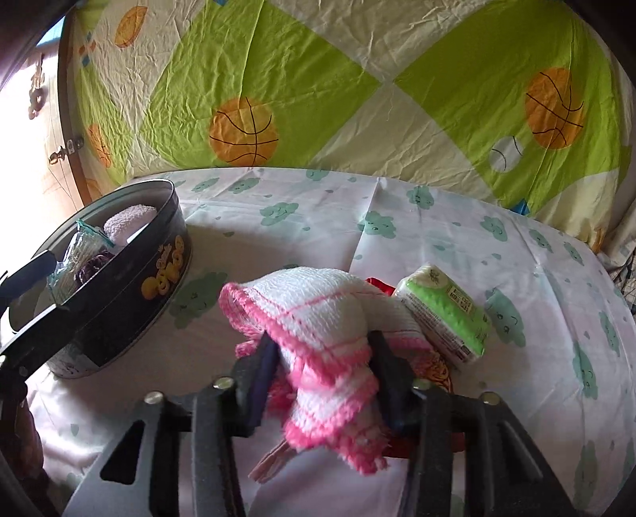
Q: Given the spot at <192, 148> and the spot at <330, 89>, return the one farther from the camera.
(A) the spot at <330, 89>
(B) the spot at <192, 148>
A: (B) the spot at <192, 148>
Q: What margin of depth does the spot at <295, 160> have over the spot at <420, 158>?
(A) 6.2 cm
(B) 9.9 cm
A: (A) 6.2 cm
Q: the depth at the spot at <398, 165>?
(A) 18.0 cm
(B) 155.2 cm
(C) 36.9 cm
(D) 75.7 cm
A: (C) 36.9 cm
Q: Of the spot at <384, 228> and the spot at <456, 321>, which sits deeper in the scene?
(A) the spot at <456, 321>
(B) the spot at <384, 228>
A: (B) the spot at <384, 228>
